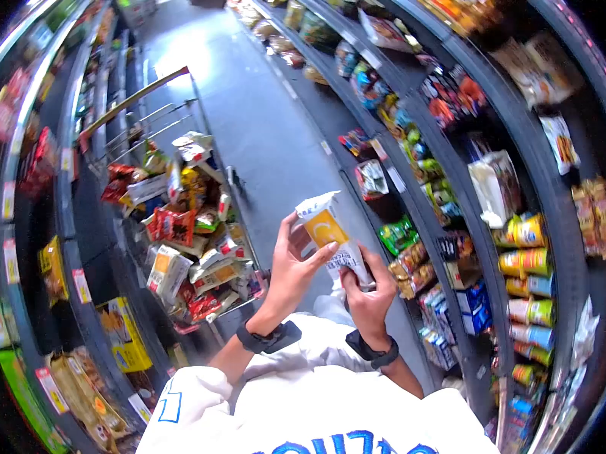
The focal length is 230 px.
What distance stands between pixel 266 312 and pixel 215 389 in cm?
16.3

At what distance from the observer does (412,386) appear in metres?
0.32

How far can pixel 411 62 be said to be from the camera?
0.67 metres

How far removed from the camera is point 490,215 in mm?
545

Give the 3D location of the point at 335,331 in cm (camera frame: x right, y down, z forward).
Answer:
(6.9, 21.7, 44.6)

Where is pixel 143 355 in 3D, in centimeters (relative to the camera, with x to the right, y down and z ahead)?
(-54.9, 44.3, 56.4)

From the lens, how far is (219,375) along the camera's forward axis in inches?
11.18

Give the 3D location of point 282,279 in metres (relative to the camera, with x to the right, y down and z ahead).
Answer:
(-0.025, 0.066, 0.285)

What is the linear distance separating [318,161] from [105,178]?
112.9 cm

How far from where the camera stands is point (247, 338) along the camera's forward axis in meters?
0.29

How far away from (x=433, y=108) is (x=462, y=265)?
586 mm

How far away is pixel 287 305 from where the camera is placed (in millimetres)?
278

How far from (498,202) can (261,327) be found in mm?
714

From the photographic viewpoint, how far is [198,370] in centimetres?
27.2

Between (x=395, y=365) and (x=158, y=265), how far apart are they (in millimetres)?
631

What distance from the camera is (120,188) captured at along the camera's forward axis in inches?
23.07

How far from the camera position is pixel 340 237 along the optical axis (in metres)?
0.29
